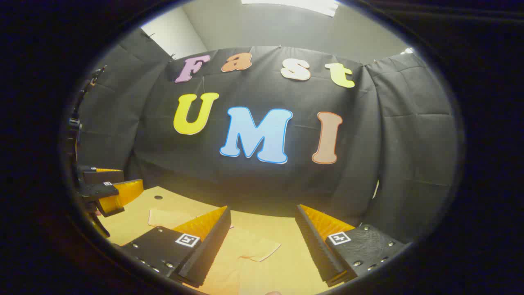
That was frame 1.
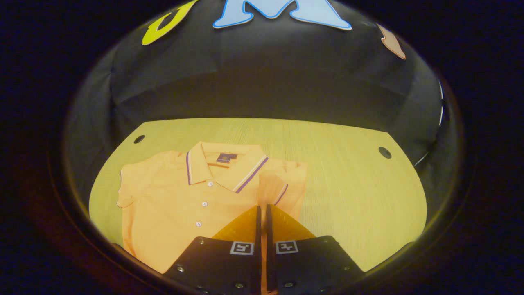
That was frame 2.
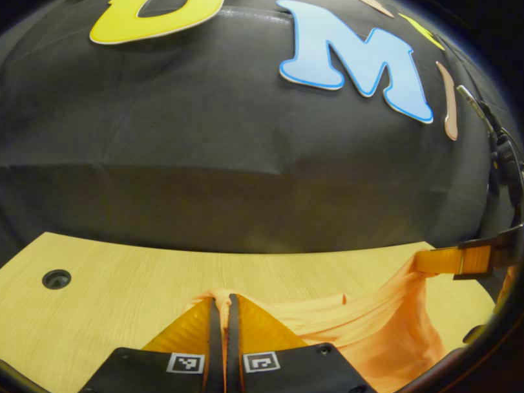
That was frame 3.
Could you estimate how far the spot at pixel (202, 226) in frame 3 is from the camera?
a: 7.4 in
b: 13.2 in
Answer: b
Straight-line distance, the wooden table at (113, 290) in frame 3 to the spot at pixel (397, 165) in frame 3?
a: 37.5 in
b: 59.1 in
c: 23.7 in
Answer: c
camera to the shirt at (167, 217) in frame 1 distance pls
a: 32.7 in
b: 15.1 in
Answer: b
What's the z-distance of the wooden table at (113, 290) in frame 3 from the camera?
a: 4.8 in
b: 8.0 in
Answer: b
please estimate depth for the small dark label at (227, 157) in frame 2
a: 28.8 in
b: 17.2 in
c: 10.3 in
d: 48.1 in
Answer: c
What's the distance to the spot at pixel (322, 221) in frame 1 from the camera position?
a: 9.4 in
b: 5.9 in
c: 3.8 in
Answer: c
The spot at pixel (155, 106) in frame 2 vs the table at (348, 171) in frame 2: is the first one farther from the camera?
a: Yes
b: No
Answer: a
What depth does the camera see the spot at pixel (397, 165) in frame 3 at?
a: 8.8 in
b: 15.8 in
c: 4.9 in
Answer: b
